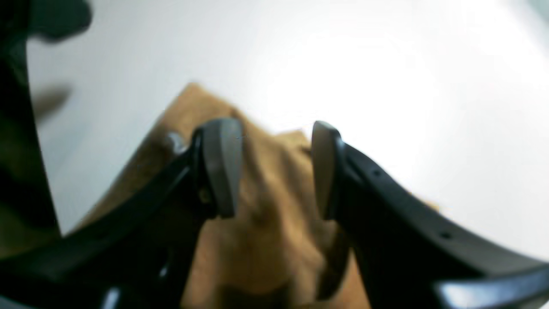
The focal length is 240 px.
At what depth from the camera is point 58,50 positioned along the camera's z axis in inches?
8.38

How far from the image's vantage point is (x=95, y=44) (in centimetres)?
22.1

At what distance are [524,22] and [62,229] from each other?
1.957ft

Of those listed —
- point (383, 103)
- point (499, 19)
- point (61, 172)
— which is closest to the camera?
point (61, 172)

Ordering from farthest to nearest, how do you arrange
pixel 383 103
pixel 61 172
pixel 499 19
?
pixel 499 19
pixel 383 103
pixel 61 172

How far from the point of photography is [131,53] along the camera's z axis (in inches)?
8.75

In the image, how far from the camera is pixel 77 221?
16.2 centimetres

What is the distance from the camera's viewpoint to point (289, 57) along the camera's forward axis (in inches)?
9.69

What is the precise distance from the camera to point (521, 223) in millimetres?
209

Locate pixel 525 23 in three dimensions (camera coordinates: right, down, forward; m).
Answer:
(0.369, -0.193, 0.338)

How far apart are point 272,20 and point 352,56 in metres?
0.10

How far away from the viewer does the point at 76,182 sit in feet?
0.56

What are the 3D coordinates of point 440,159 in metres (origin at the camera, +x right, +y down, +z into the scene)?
(0.158, 0.004, 0.223)

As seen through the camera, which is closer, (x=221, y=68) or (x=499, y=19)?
(x=221, y=68)

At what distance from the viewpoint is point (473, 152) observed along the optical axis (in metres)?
0.23

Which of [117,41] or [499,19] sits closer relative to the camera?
[117,41]

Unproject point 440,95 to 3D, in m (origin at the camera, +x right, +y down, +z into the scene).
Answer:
(0.181, -0.065, 0.256)

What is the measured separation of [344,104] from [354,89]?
0.080 feet

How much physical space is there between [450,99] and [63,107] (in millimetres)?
372

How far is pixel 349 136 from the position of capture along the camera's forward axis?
0.22m

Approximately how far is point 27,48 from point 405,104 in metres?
0.36

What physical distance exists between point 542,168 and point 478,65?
13.3cm

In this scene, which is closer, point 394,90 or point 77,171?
point 77,171
